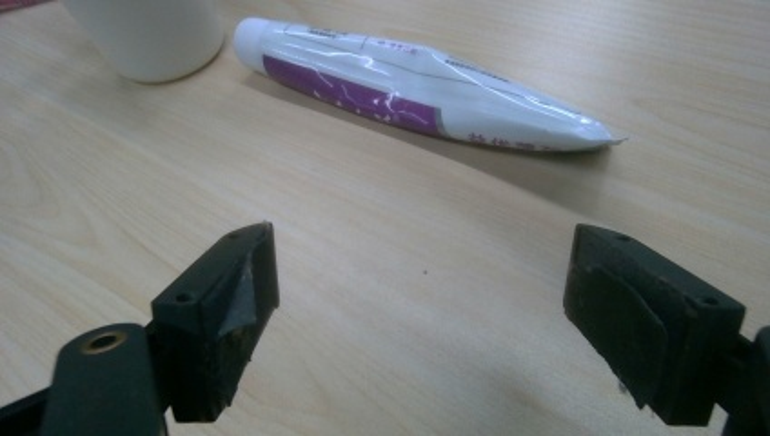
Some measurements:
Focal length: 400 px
- the white toothpaste tube depth: 186 millimetres.
- gripper opening for the white toothpaste tube: 36 millimetres.
